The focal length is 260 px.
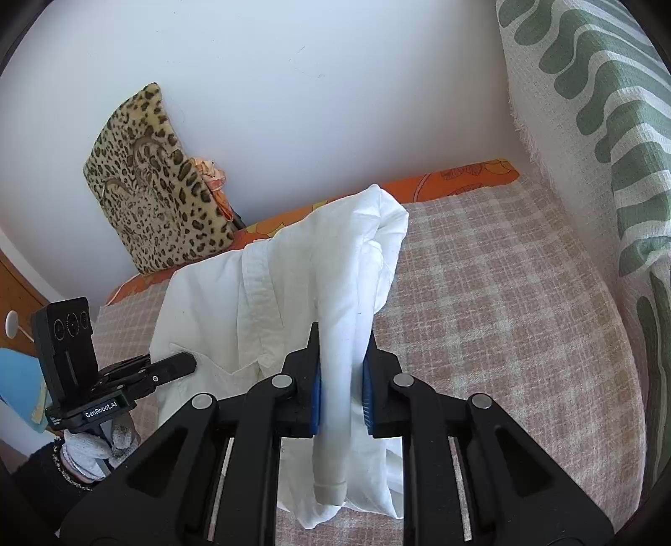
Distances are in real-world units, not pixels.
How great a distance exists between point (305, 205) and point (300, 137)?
0.133 m

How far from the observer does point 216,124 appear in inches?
14.44

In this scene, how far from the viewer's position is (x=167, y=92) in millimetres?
306

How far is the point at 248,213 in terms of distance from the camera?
1.625 feet

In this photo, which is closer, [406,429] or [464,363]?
[406,429]

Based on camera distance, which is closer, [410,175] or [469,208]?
[469,208]

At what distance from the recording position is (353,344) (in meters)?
0.097

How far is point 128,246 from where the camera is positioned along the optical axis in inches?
19.87

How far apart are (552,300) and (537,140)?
223mm

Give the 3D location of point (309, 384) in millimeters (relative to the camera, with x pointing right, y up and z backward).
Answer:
(-9, -39, -78)

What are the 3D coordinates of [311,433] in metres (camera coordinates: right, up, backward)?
(-0.007, -0.049, -0.064)

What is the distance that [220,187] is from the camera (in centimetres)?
44.0

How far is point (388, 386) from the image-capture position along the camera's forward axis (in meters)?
0.076

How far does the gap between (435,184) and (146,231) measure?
1.899 feet

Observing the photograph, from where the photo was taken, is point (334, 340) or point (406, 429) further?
point (334, 340)

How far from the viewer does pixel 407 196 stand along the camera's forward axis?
0.353 metres

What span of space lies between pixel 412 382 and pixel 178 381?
22.9cm

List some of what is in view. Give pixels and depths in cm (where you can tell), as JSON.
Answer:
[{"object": "wooden door", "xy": [16, 294]}, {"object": "shirt", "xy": [293, 286]}, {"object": "leopard-print cushion", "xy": [154, 185], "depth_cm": 37.9}]
